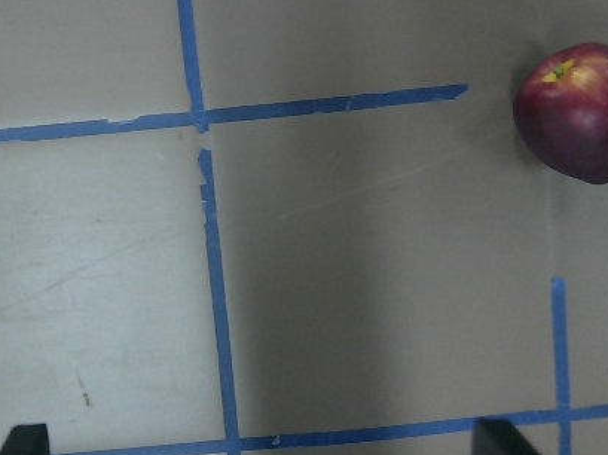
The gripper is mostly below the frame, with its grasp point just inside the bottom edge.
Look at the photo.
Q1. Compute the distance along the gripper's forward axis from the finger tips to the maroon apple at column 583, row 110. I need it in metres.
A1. Approximately 0.257 m.

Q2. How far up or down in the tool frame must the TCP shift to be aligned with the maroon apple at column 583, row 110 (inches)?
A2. It's 3.0 in up.

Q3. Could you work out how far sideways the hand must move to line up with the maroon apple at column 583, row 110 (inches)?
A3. About 8.2 in right, I think.

